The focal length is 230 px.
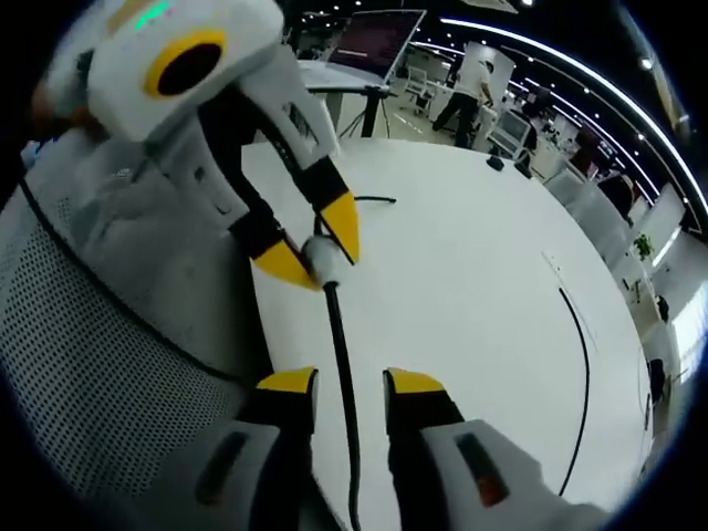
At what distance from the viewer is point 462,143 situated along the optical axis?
2.971m

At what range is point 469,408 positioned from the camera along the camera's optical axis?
0.199 m

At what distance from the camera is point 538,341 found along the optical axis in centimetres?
26.6

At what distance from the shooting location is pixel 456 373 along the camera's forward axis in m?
0.224

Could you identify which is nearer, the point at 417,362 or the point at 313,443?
the point at 313,443

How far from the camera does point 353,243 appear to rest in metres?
0.134

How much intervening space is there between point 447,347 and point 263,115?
269 millimetres

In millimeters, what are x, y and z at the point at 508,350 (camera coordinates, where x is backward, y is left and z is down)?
(-251, -206, 109)

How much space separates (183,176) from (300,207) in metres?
0.260

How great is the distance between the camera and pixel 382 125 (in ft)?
9.034

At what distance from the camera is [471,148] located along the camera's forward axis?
299.8cm

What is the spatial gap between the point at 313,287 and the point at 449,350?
0.190 metres

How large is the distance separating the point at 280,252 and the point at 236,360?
135 mm

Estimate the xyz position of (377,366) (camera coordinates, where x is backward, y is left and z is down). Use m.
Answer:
(-0.217, -0.023, 0.098)

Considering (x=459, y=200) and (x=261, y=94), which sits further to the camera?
(x=459, y=200)

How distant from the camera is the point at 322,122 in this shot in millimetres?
95

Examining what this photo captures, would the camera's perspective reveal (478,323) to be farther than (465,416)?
Yes
